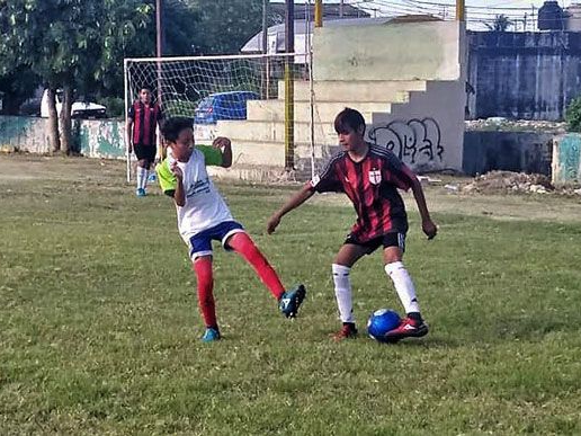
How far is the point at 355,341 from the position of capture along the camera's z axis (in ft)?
25.1

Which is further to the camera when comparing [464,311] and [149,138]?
[149,138]

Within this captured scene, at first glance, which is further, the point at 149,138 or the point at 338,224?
the point at 149,138

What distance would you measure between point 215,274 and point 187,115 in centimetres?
1674

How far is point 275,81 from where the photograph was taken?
2527cm

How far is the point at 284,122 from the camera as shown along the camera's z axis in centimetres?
2369

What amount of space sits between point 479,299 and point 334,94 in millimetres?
16739

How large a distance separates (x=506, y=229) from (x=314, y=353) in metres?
7.73

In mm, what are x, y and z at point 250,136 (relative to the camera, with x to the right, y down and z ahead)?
(-835, -1694, 24428)

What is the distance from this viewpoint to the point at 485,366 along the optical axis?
6891 mm

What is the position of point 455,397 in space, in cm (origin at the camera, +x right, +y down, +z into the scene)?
(89, 97, 630)

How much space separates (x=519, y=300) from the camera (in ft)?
29.8

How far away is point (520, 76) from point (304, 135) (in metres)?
34.9

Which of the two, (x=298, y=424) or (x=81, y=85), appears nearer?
(x=298, y=424)

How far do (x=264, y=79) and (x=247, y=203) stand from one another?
7.68 meters

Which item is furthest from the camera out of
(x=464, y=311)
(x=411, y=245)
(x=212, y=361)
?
(x=411, y=245)

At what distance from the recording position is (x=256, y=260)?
25.9 feet

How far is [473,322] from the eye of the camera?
8257 millimetres

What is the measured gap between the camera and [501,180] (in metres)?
21.0

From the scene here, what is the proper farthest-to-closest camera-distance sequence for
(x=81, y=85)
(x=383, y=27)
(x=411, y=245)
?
(x=81, y=85)
(x=383, y=27)
(x=411, y=245)

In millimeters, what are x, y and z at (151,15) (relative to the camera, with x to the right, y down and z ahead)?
(-3654, -5325, 30728)

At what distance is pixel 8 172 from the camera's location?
2452 centimetres

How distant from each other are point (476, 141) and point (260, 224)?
437 inches
